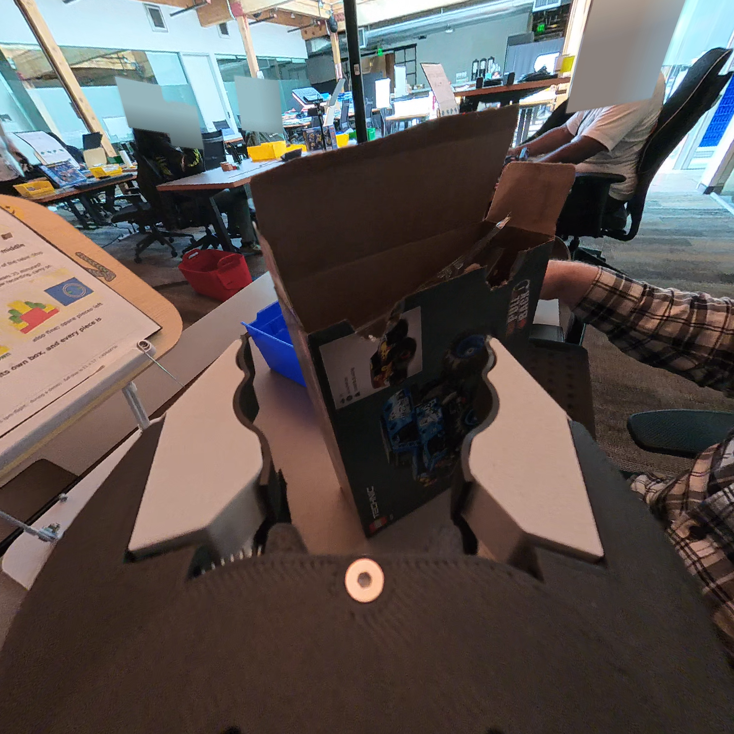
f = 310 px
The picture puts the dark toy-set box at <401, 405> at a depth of 23 centimeters.
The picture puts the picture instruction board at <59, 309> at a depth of 31 centimeters.
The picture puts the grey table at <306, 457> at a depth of 41 centimeters.
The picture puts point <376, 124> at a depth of 500 centimeters.
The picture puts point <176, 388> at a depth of 55 centimeters.
